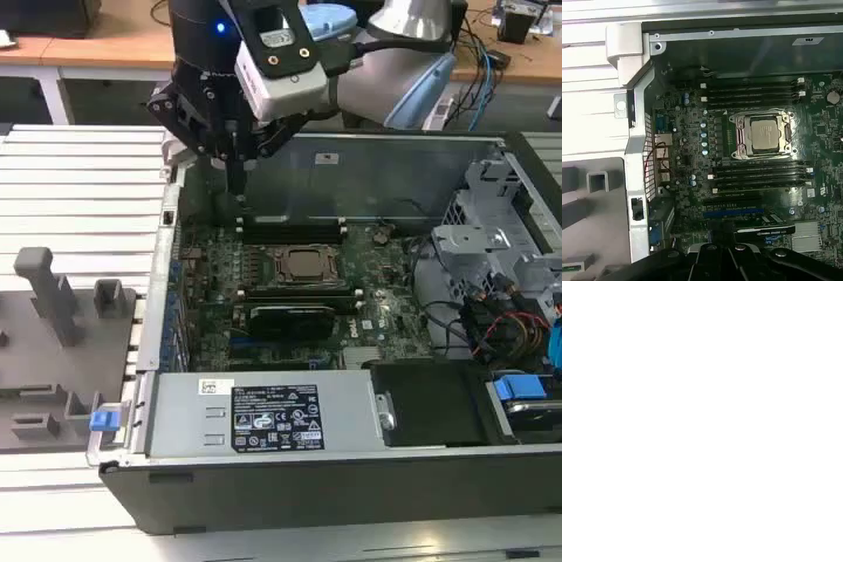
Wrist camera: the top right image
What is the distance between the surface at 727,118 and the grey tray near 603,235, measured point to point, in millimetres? 266 mm
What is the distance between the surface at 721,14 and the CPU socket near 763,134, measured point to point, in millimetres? 214 mm
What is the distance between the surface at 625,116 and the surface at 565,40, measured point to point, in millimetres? 262 mm
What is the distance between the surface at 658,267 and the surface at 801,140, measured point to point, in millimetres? 318 mm
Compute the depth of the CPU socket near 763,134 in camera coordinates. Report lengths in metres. 0.351 m
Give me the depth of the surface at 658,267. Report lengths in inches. 3.8 in
